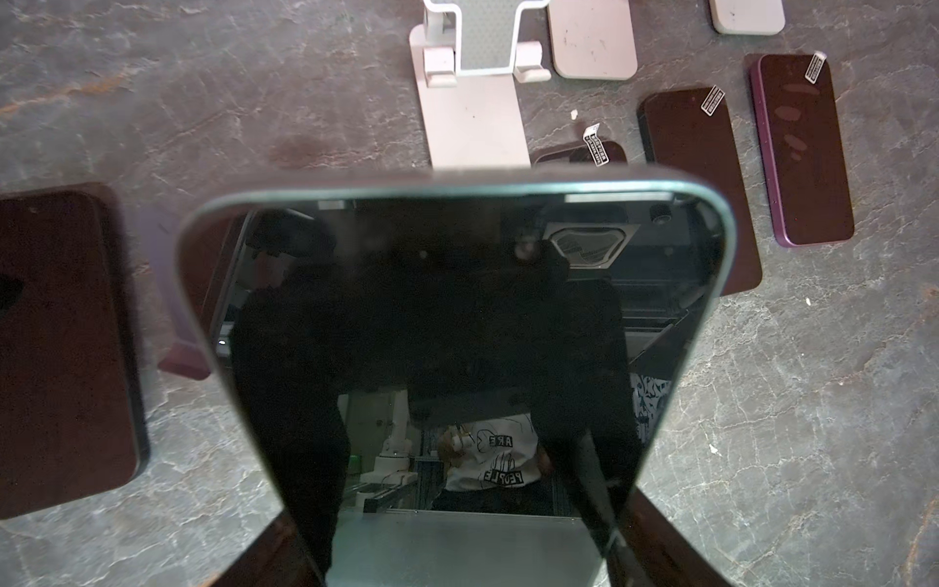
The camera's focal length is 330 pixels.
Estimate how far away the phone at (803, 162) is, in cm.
25.1
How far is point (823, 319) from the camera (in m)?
0.264
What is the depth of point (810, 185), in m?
0.263
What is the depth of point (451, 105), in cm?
21.8
